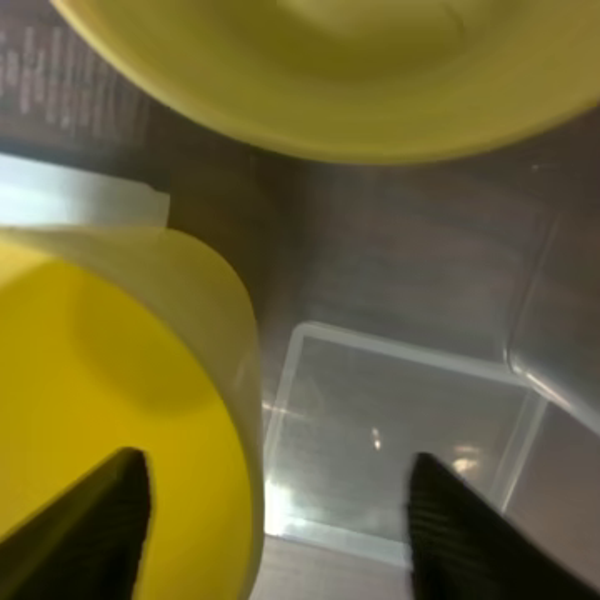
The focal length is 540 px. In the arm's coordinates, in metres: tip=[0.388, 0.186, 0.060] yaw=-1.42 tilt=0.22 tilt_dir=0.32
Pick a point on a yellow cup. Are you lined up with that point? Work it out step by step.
Yellow cup: pixel (107, 357)
Going straight down, the gripper lands at: (281, 364)
Gap right in the picture ~ -0.051 m
Gap up in the picture ~ 0.004 m
Picture right, in the arm's axes = (cos(yaw), sin(yaw)) = (cos(-1.42), sin(-1.42)) = (0.150, -0.989)
Picture up, in the arm's axes = (-sin(yaw), cos(yaw)) = (0.989, 0.150)
Move = gap right * picture right + gap up * picture up = -0.051 * (0.150, -0.989) + 0.004 * (0.989, 0.150) = (-0.004, 0.051) m
Goal = tip + move = (0.388, 0.186) + (-0.004, 0.051) = (0.384, 0.237) m
Distance to move = sqrt((-0.004)**2 + 0.051**2) = 0.051 m
Lined up (within 0.02 m)? 0.051 >= 0.02, so no
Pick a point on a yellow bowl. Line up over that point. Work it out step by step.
Yellow bowl: pixel (334, 80)
Going straight down, the gripper lands at: (281, 364)
Gap right in the picture ~ 0.012 m
Gap up in the picture ~ 0.077 m
Picture right, in the arm's axes = (cos(yaw), sin(yaw)) = (cos(-1.42), sin(-1.42)) = (0.150, -0.989)
Picture up, in the arm's axes = (-sin(yaw), cos(yaw)) = (0.989, 0.150)
Move = gap right * picture right + gap up * picture up = 0.012 * (0.150, -0.989) + 0.077 * (0.989, 0.150) = (0.078, 0.000) m
Goal = tip + move = (0.388, 0.186) + (0.078, 0.000) = (0.466, 0.186) m
Distance to move = sqrt(0.078**2 + 0.000**2) = 0.078 m
Already lined up (within 0.02 m)? 0.078 >= 0.02, so no
